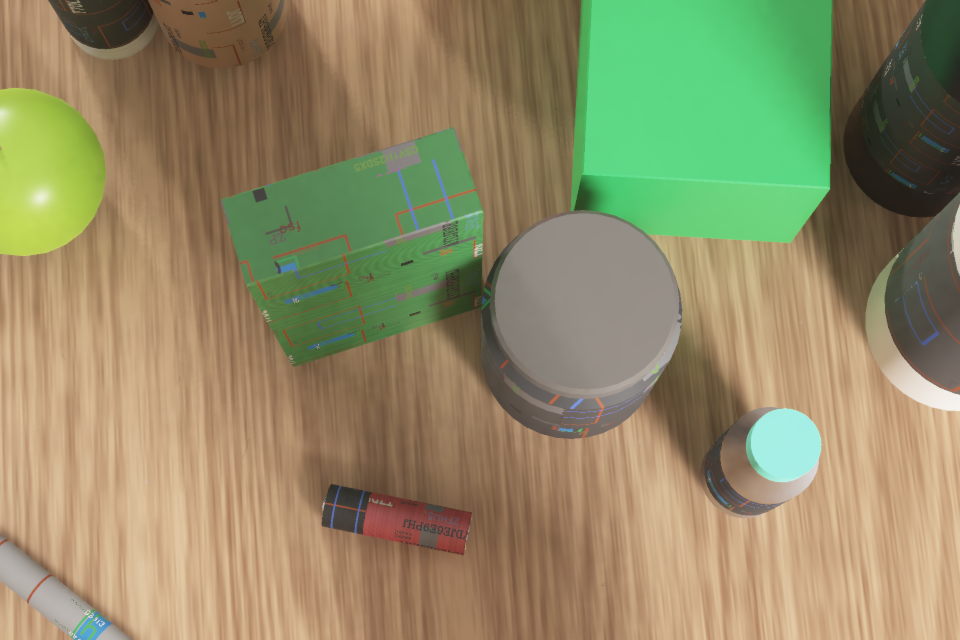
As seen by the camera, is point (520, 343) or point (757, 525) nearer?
point (520, 343)

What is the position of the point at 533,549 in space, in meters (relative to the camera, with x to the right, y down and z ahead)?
(0.026, 0.112, 0.807)

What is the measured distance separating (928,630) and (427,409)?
0.870 ft

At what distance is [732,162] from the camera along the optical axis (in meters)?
0.748

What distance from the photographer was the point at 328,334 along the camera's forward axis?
78.0 centimetres

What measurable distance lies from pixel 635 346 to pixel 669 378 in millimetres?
121

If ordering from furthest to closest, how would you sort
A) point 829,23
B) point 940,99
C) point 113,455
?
point 113,455, point 829,23, point 940,99

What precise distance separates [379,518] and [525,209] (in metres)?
0.175

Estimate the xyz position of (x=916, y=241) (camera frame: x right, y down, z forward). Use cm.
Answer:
(19.9, -3.6, 75.6)

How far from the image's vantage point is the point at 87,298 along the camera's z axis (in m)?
0.832

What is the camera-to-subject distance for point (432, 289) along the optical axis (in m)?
0.761

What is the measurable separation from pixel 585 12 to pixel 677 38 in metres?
0.064

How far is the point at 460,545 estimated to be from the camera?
0.789m

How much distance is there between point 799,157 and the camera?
2.457 ft

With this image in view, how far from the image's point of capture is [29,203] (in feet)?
2.538

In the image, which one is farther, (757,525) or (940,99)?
(757,525)

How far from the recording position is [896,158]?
2.577 ft

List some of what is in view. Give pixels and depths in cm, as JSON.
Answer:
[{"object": "bottle", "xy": [761, 462], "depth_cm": 70.3}, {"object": "jar", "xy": [578, 323], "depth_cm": 71.1}]
